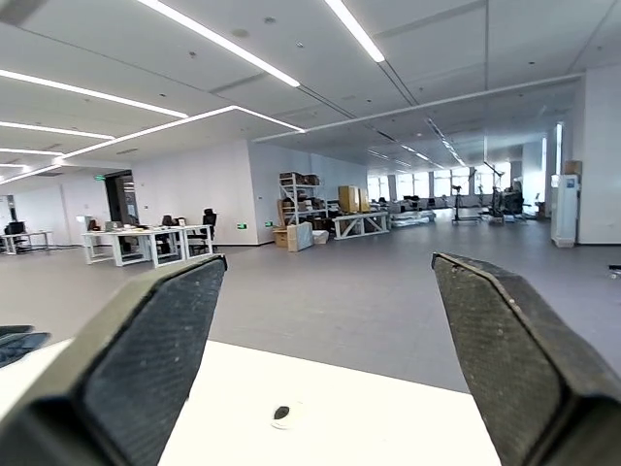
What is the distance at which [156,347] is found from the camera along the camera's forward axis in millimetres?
63

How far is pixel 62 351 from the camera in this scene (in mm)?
47

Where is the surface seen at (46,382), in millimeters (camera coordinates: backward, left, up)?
(-40, 38, -19)

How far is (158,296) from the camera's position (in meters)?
0.063

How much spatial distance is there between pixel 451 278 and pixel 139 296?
79mm

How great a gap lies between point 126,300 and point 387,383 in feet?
1.546

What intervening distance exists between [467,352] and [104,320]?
8.1 centimetres

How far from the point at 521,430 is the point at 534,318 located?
0.88 inches

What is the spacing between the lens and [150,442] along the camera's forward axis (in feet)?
0.198

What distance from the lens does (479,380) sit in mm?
71

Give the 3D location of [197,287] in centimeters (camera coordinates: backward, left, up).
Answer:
(-8.1, 3.5, -1.2)

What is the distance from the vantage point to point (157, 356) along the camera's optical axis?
0.063 meters

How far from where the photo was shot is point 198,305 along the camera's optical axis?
0.082 meters

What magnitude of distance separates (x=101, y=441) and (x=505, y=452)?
0.253ft

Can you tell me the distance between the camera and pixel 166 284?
0.066 metres

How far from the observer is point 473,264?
0.080m

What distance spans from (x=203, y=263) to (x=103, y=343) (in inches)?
1.51

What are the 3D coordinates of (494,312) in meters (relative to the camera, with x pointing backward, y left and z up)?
(-0.066, -0.038, -0.015)
